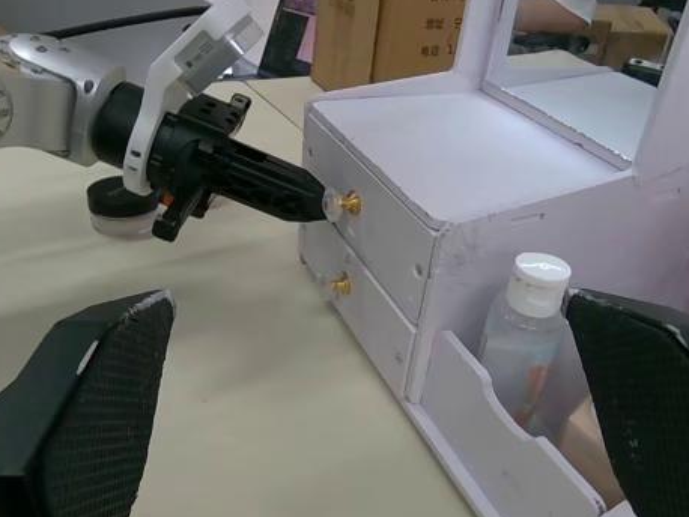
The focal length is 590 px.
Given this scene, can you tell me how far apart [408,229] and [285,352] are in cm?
11.7

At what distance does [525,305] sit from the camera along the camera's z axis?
25.0cm

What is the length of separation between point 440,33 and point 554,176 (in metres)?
0.41

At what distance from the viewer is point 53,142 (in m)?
0.32

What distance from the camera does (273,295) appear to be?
1.285ft

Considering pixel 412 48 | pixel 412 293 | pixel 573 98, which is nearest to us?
pixel 412 293

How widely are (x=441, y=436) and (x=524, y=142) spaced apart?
16.6 centimetres

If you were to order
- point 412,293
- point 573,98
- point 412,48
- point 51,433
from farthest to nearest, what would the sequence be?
point 412,48 > point 573,98 > point 412,293 > point 51,433

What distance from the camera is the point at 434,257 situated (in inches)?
10.49

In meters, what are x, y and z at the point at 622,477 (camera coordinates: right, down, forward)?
(0.041, 0.032, 0.088)

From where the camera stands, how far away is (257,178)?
1.069 ft

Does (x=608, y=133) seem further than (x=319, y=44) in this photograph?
No

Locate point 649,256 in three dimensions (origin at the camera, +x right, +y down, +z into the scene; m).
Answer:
(0.167, -0.001, 0.329)

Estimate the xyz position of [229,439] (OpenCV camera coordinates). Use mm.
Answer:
(-58, 91, 293)

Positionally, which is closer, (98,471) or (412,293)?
(98,471)

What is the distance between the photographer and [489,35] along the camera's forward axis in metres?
0.39

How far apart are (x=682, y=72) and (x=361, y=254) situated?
6.81 inches

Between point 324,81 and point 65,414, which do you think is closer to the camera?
point 65,414

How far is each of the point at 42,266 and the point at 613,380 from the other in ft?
1.27

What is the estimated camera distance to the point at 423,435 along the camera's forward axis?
297 mm

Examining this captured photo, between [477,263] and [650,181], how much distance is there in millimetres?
103

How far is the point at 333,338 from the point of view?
1.189 ft

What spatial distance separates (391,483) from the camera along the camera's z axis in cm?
28.3
